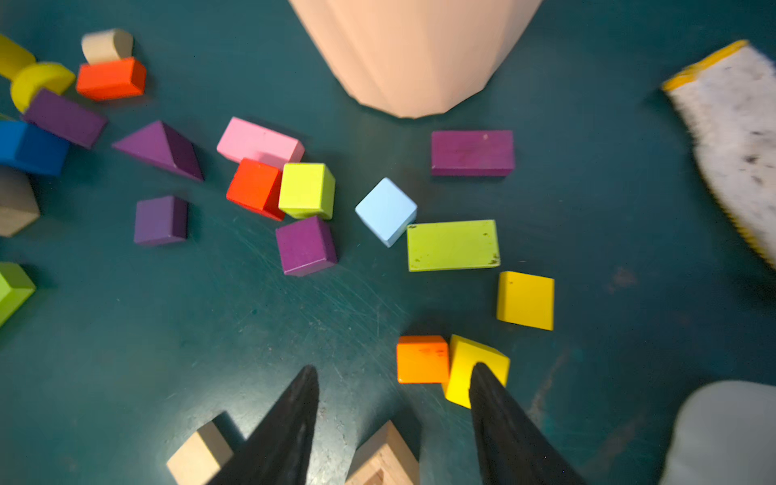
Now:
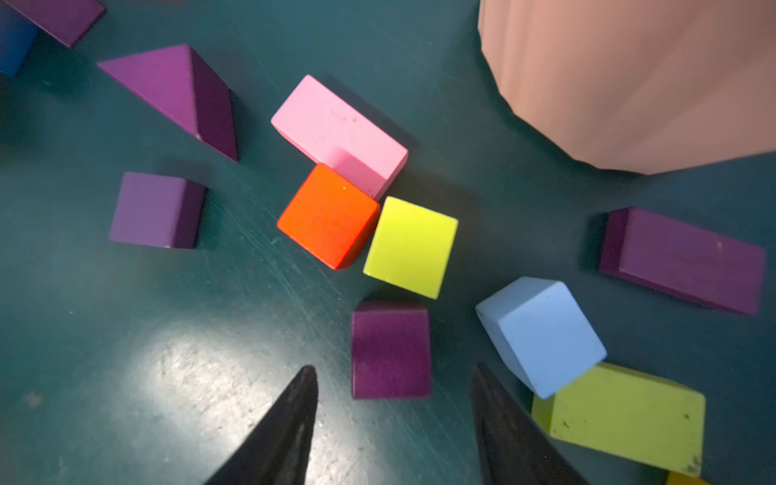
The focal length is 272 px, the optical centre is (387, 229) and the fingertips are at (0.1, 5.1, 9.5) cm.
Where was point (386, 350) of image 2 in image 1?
[297, 242]
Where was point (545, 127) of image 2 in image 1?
[372, 105]
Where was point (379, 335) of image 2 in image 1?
[292, 236]
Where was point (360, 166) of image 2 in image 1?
[273, 157]
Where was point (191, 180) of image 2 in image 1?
[177, 197]
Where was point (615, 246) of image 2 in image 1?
[430, 157]
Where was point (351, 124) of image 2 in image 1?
[263, 136]
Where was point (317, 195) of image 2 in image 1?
[245, 175]
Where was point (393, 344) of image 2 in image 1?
[300, 238]
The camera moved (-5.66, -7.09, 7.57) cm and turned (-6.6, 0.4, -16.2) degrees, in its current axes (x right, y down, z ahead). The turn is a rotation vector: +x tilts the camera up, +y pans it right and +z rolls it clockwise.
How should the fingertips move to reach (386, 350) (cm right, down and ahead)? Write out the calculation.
In image 1: (297, 242)
Lens distortion: small
Without the rotation = (297, 242) rotated by (6.6, -0.4, 16.2) degrees = (299, 185)
Parallax in y = 185 − 350 = -165 px
Pixels from centre = 185 − 229 = -44 px
Depth = (focal length × move down − pixels from centre × move ahead) ÷ parallax = (272 × (-7.09) − (-44) × 7.57) ÷ (-165) = (-1928.48 − (-333.08)) ÷ (-165) = -1595.4 ÷ (-165) = 9.7 cm
Right of the camera ≈ 0.0 cm
Down from the camera ≈ 4.0 cm
From the fingertips = (right, down, depth) − fingertips = (0.0, 4.0, 9.7) − (0.1, 5.1, 9.5) = (-0.1, -1.1, 0.2) cm
Between the fingers? maybe
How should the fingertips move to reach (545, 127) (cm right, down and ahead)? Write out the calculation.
In image 1: (372, 105)
Lens distortion: small
Without the rotation = (372, 105) rotated by (6.6, -0.4, 16.2) degrees = (411, 66)
Parallax in x = 411 − 545 = -134 px
Pixels from centre = 411 − 387 = 24 px
Depth = (focal length × move right − pixels from centre × move ahead) ÷ parallax = (272 × (-5.66) − 24 × 7.57) ÷ (-134) = (-1539.52 − 181.68) ÷ (-134) = -1721.2 ÷ (-134) = 12.8 cm
Right of the camera ≈ 7.4 cm
Down from the camera ≈ -4.4 cm
From the fingertips = (right, down, depth) − fingertips = (7.4, -4.4, 12.8) − (0.1, 5.1, 9.5) = (7.3, -9.5, 3.3) cm
Between the fingers? no
